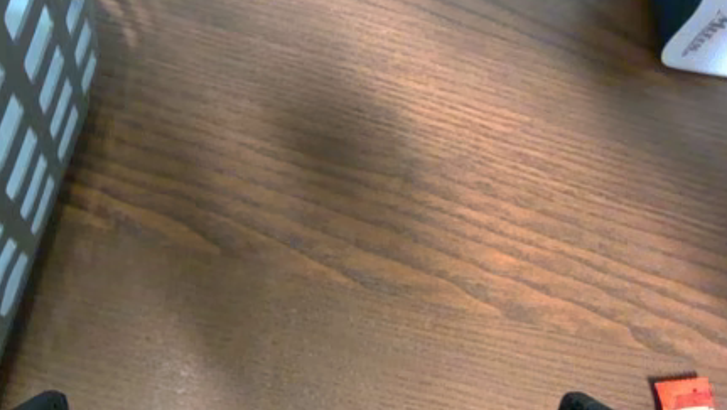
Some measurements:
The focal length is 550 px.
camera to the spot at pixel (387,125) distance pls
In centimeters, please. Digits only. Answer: 34.4
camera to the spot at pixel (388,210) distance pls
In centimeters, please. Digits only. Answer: 32.3
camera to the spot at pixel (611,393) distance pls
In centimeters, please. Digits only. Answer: 31.5
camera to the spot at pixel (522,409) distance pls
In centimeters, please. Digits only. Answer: 29.9
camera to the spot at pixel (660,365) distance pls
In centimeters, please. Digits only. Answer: 33.0
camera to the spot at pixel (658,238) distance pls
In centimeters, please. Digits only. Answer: 36.2
